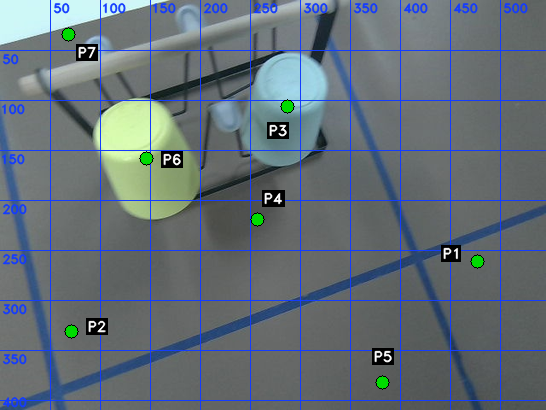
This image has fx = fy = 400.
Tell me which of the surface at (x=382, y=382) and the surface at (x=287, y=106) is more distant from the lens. surface at (x=382, y=382)
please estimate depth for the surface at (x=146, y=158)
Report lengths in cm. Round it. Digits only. 29
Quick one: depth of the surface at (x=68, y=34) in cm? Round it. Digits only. 49
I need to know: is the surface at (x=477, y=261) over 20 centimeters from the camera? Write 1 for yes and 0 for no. 1
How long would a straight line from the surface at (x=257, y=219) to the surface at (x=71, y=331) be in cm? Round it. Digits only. 23
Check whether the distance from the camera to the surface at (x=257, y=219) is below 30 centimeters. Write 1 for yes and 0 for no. 0
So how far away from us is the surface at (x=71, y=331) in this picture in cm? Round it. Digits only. 42
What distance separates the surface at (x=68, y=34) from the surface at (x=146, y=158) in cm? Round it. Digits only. 31
